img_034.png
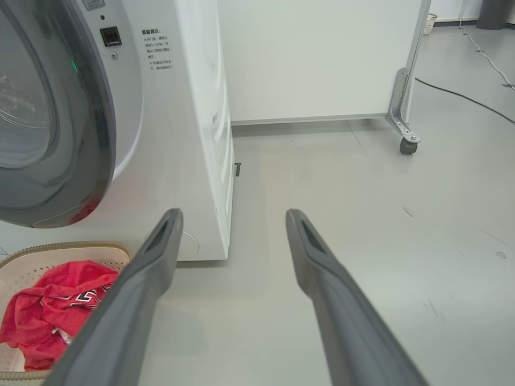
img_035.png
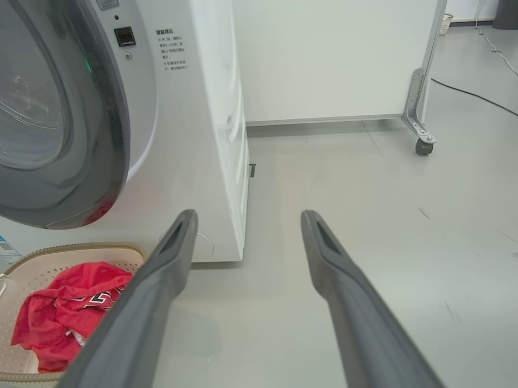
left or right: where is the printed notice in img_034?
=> left
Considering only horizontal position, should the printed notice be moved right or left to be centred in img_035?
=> right
